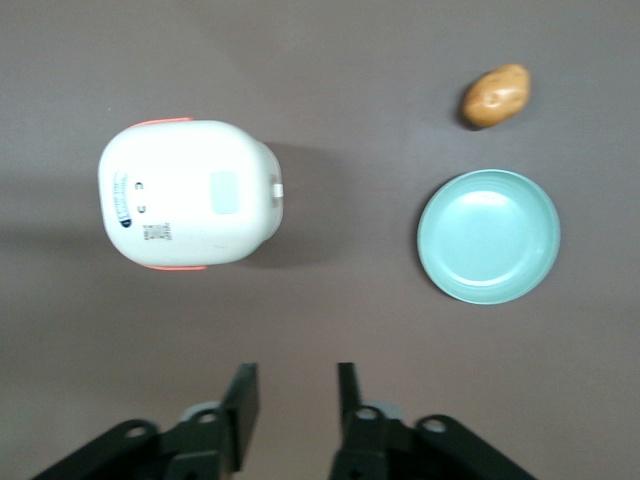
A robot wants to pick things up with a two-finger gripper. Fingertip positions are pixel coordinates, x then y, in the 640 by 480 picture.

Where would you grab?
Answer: [[480, 70], [509, 125]]

